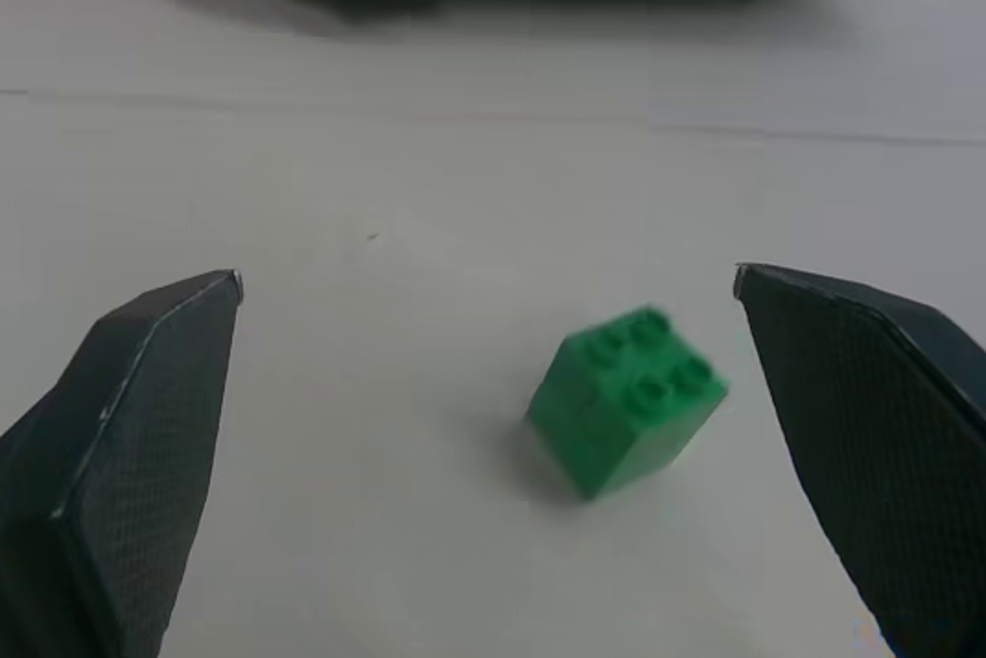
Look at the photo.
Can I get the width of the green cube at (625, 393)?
About 0.041 m.
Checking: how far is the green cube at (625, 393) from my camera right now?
About 0.158 m.
